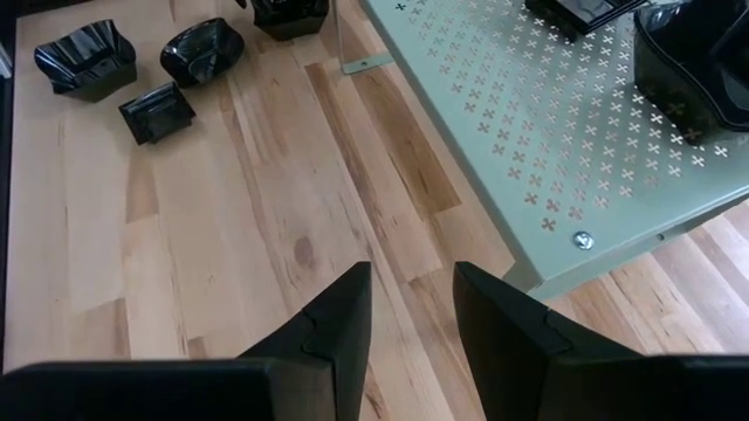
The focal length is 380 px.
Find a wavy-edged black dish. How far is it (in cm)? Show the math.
Pixel: (87, 60)
Edges: (74, 32), (103, 97)
Apparent span = sqrt((103 - 74)^2 + (97 - 32)^2) = 71 px
Physical span ≈ 8.3 cm
Depth = focal length * physical span / apparent span = 380 * 8.3 / 71 = 44.4 cm
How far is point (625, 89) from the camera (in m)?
0.224
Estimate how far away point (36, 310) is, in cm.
31.5
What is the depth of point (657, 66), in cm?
19.3
